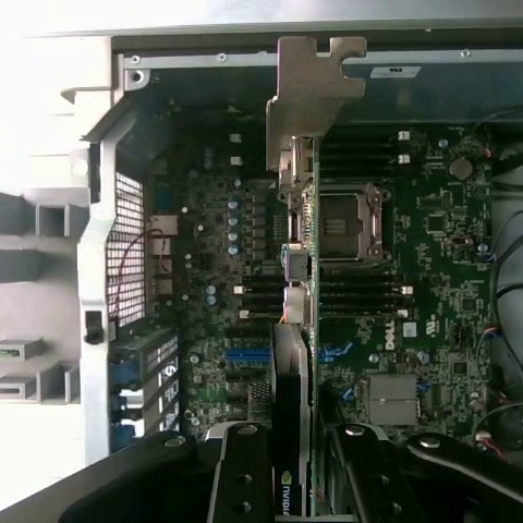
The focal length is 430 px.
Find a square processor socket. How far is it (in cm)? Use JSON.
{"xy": [351, 231], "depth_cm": 38.7}
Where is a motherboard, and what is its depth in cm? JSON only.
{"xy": [403, 198], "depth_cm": 38.8}
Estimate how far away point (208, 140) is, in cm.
39.0
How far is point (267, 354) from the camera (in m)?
0.39
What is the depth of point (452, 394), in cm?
39.1
